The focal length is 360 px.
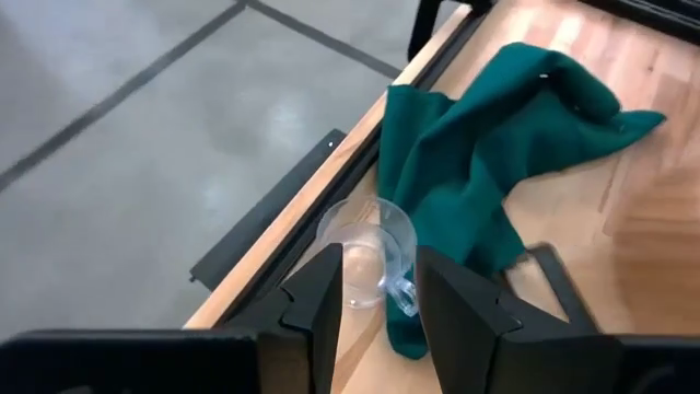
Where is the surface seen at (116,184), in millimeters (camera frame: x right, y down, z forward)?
(-890, -60, 1326)

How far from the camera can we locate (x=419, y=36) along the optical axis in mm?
552

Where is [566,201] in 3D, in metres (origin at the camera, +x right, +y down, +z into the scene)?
(0.226, 0.002, 0.371)

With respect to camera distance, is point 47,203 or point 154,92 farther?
point 154,92

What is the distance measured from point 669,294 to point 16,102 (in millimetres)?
2142

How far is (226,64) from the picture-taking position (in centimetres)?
166.9

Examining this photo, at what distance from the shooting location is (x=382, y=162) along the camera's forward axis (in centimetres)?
36.6

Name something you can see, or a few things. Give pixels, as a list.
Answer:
- clear glass cup [366, 254]

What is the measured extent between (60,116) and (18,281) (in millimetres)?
717

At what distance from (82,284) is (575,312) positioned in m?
1.367

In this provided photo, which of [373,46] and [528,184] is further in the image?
[373,46]

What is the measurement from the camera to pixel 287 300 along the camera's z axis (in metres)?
0.069

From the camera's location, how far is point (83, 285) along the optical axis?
1.137m

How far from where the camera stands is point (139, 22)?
1.784m

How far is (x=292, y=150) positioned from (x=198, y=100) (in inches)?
19.89

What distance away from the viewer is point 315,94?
160.3 centimetres

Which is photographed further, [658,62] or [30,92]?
[30,92]

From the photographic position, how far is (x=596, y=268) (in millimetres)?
338
